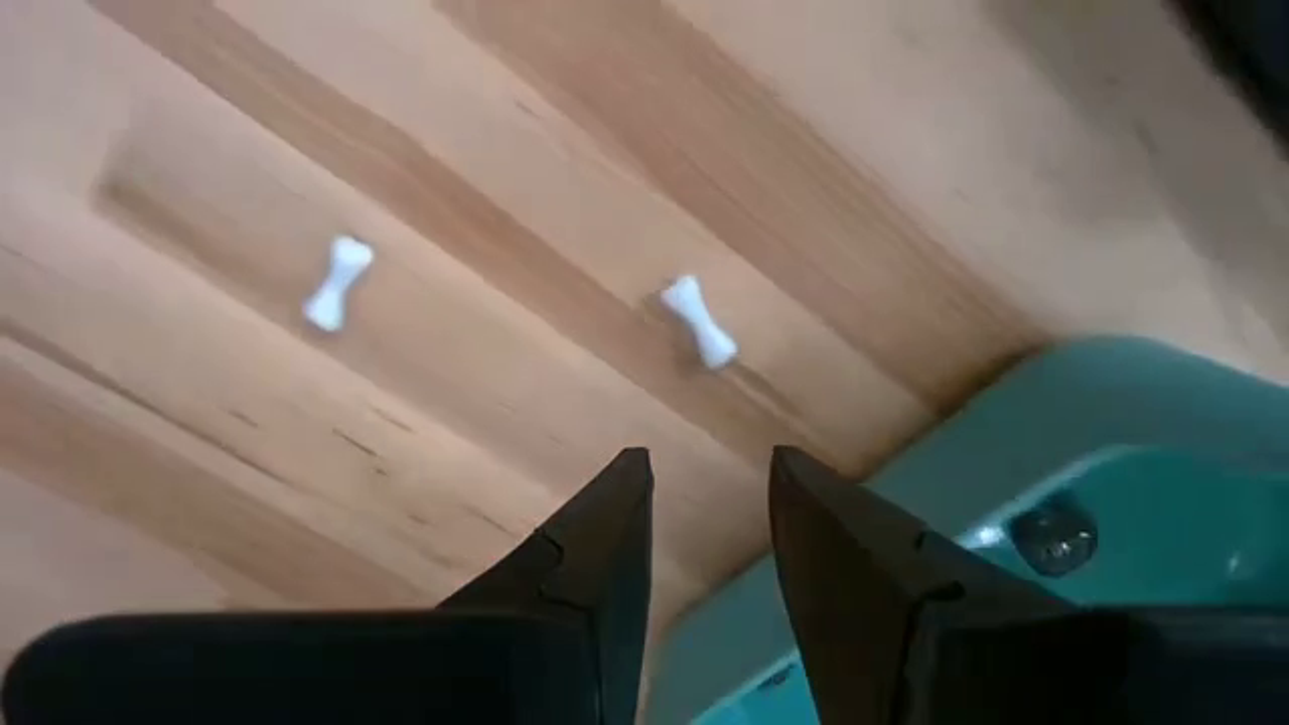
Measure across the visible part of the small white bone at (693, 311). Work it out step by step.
Physical span: about 2.5 cm
Edges: (675, 282), (724, 363)
Span in pixels = sqrt((724 - 675)^2 + (363 - 282)^2) = 95 px
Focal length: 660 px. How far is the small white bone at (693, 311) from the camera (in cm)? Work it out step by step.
Depth = focal length * physical span / span in pixels = 660 * 2.5 / 95 = 17.4 cm
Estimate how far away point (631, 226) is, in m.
0.156
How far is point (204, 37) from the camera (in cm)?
13.6
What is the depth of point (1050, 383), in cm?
15.0
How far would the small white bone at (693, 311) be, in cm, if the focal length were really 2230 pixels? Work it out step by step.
Depth = focal length * physical span / span in pixels = 2230 * 2.5 / 95 = 58.7 cm
